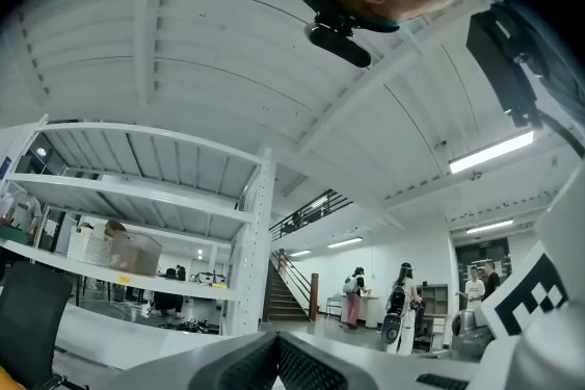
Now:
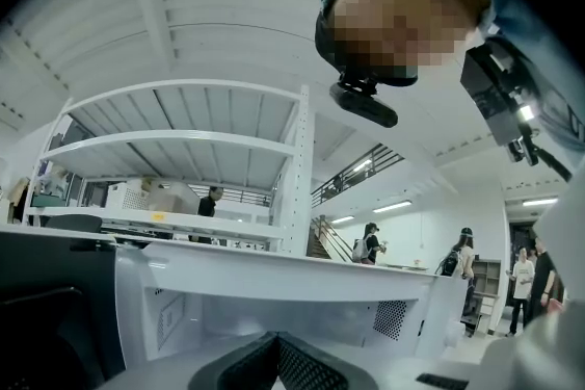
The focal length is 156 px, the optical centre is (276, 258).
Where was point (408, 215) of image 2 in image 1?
[360, 249]
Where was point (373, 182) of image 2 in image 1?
[328, 220]
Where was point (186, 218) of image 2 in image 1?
[151, 282]
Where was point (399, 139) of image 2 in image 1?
[351, 185]
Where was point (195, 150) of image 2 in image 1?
[160, 206]
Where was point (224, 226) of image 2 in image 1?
[187, 290]
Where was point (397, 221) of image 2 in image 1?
[350, 254]
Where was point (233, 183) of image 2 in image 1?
[195, 232]
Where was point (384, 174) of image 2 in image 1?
[338, 214]
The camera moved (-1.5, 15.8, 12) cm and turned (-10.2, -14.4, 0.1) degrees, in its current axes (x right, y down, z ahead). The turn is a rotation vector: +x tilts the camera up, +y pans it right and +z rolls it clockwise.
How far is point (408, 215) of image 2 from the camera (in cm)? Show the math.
Same point in image 1: (360, 249)
Lens distortion: too large to triangulate
Depth by eye ≈ 319.6 cm
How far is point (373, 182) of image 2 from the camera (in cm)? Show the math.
Same point in image 1: (328, 220)
Lens distortion: too large to triangulate
Depth by eye ≈ 311.0 cm
